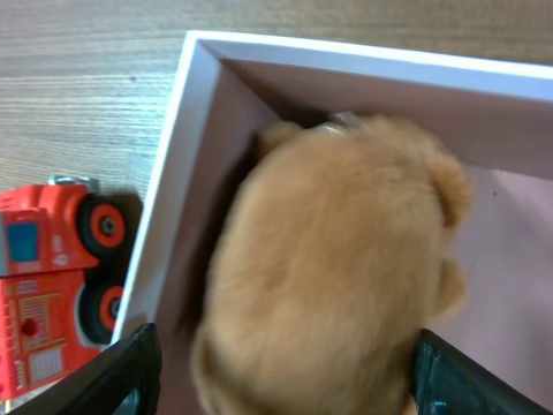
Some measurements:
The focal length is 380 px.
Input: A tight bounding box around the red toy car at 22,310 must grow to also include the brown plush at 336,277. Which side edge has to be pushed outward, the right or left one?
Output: Right
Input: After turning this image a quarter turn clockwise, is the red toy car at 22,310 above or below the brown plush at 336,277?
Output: Above
